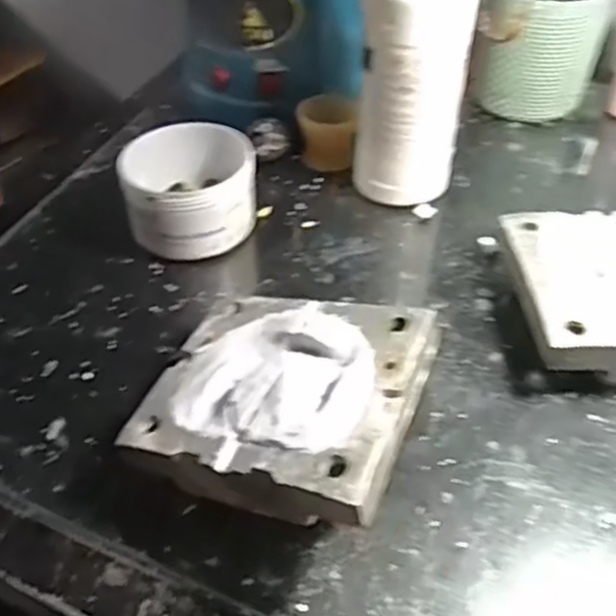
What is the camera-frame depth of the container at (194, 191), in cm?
50.0
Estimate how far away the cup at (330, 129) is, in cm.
56.8
